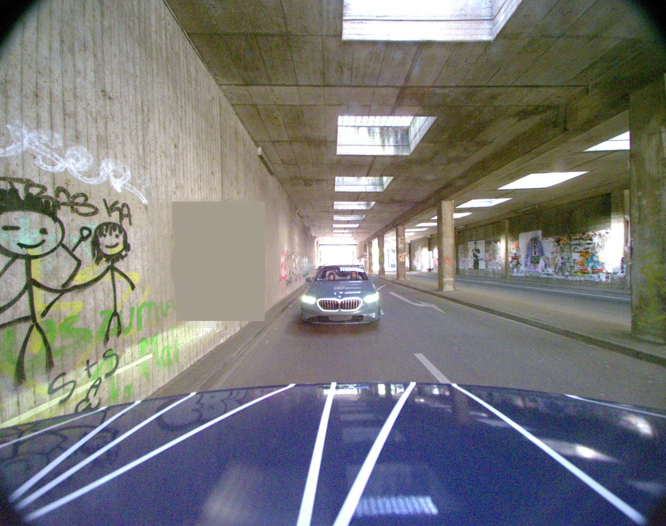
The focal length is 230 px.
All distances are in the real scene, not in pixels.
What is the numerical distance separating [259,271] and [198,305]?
3.22 metres

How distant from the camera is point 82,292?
2.01 metres

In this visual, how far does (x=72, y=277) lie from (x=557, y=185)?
15419 mm

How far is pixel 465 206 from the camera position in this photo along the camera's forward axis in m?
14.8

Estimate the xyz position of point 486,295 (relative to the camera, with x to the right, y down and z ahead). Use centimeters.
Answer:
(689, 134, 1058)

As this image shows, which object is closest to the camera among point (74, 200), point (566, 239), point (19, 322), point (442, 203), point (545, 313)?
point (19, 322)

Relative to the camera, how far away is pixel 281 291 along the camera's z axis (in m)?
9.74

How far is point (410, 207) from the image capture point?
1381 cm

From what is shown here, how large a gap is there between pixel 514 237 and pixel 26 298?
861 inches

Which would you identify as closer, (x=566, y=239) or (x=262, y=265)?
(x=262, y=265)

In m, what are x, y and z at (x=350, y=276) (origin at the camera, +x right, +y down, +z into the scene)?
(0.52, 0.36, 7.40)

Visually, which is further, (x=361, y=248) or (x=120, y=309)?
(x=361, y=248)

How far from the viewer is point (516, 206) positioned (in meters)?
14.9

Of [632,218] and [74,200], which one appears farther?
[632,218]

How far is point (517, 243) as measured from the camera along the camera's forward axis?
55.3ft

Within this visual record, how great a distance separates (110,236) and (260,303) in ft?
15.5

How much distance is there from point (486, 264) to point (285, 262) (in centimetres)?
1823

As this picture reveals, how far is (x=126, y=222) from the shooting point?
96.9 inches

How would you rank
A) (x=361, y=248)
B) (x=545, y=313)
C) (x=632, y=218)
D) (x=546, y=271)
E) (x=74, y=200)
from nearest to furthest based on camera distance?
(x=74, y=200), (x=632, y=218), (x=545, y=313), (x=546, y=271), (x=361, y=248)

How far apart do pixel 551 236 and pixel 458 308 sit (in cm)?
1143

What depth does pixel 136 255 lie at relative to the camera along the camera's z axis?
256 centimetres

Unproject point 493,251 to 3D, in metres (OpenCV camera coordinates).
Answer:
(13.23, -1.22, 19.48)

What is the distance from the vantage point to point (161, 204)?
2.96m
